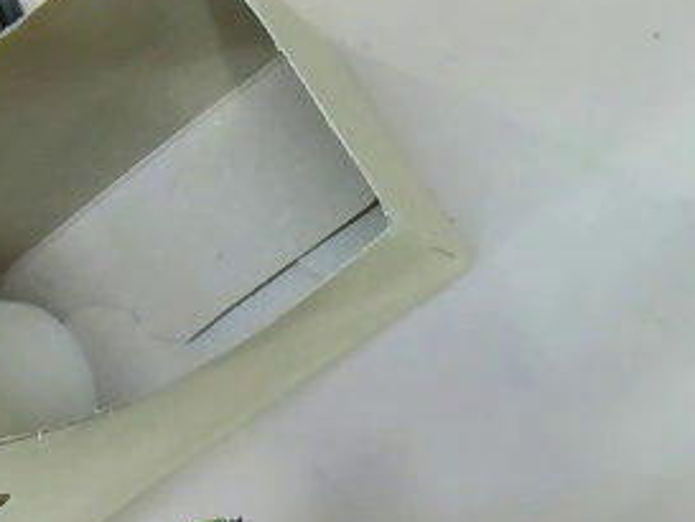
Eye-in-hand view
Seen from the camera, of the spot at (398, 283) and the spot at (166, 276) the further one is the spot at (166, 276).
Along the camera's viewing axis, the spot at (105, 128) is twenty-five centimetres out.
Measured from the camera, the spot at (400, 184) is twenty-two centimetres away.
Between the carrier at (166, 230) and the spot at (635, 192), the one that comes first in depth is the spot at (635, 192).
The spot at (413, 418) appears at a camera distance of twenty-four centimetres.
